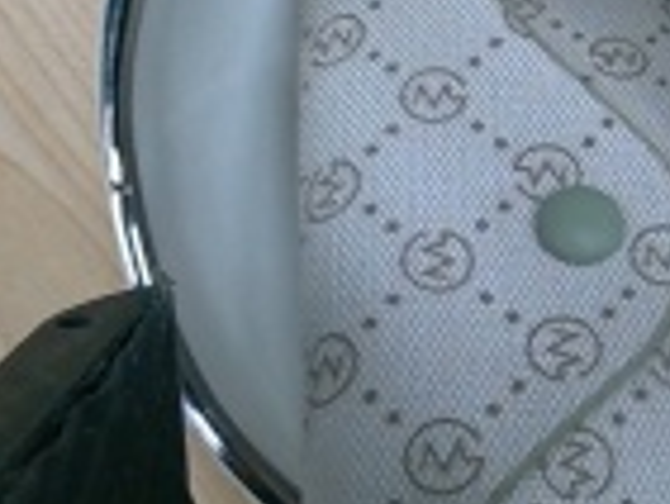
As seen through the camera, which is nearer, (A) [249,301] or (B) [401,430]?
(B) [401,430]

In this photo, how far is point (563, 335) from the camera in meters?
0.11

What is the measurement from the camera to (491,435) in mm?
108

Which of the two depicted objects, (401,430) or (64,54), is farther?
(64,54)

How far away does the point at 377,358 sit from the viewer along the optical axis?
115 millimetres

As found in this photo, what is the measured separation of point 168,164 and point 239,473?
39 millimetres

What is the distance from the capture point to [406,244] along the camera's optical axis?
122 millimetres

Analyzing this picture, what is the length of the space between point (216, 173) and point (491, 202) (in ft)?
0.12

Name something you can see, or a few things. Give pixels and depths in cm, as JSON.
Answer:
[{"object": "grey monogram key pouch", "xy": [534, 330], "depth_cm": 11.5}]

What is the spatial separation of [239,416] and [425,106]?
45 millimetres

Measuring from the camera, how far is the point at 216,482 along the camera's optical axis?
201 mm

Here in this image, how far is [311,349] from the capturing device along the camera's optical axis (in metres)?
0.12

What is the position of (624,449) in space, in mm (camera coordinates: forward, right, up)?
(112, 33, -22)

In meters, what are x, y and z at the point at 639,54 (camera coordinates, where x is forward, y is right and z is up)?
(0.144, 0.044, 0.028)

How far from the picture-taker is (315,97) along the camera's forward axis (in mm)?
138

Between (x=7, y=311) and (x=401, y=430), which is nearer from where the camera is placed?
(x=401, y=430)

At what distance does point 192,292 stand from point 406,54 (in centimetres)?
4.1

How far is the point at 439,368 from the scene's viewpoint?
0.371 ft
